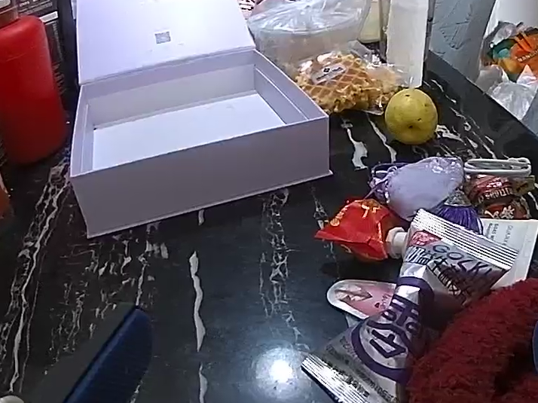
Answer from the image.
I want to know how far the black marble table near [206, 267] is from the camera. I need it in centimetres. 31.8cm.
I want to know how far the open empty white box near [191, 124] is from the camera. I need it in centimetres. 49.7cm.
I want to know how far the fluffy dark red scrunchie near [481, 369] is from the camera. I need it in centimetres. 18.9cm.
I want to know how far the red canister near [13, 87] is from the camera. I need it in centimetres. 38.9cm.
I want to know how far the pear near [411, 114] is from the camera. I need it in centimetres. 43.5cm.
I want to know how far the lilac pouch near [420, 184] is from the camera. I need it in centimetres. 32.9cm.
